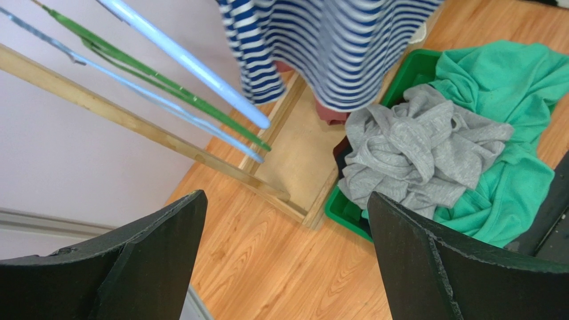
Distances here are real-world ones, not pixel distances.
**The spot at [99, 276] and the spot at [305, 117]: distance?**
65.9 cm.

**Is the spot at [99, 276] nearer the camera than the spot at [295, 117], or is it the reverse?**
The spot at [99, 276].

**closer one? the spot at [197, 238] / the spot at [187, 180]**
The spot at [197, 238].

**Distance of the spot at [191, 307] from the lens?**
68.0 cm.

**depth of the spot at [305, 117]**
70.5 cm.

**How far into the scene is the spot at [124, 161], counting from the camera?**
71.0 cm.

